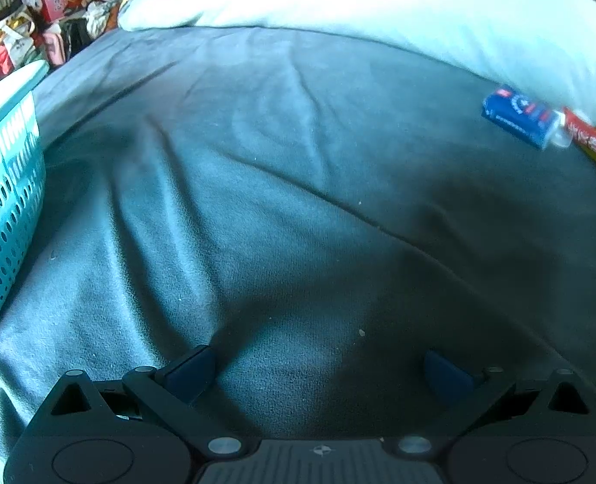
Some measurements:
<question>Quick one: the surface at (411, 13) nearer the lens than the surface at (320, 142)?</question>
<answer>No.</answer>
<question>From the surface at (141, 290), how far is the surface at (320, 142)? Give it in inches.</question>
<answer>7 in.</answer>
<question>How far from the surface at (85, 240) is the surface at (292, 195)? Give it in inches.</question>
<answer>6 in.</answer>
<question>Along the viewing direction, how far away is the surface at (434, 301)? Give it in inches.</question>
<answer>6 in.</answer>
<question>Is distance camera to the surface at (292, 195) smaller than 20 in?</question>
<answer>Yes.</answer>
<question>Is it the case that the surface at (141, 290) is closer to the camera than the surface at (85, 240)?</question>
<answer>Yes.</answer>
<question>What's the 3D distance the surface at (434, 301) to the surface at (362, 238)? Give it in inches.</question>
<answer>2 in.</answer>
